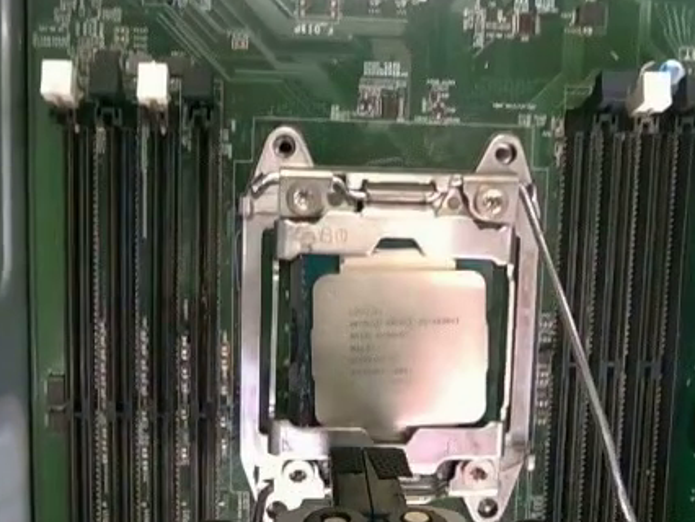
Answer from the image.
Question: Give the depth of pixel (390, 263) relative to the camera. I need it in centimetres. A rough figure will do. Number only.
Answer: 16

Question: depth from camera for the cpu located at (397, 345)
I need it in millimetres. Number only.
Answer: 163

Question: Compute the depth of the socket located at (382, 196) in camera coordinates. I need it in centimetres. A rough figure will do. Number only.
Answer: 16

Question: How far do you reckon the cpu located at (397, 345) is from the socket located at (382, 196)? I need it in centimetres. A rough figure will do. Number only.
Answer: 4

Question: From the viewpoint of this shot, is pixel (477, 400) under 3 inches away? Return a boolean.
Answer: False

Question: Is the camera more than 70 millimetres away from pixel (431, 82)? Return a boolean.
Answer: True

